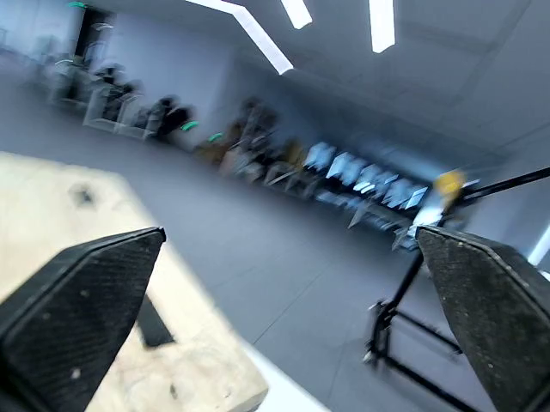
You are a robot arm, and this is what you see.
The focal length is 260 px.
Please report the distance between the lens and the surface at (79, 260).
6.1 cm.
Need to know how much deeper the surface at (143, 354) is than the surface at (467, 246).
29.6 cm.
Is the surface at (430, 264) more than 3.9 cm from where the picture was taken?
Yes.
